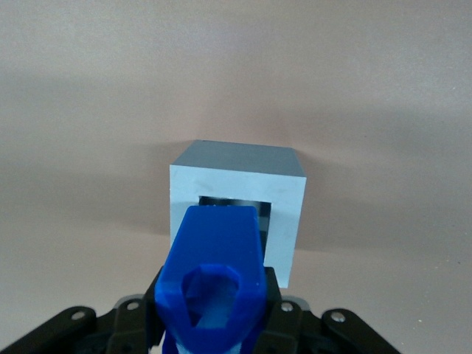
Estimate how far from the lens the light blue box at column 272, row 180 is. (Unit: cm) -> Roughly 18.8 centimeters
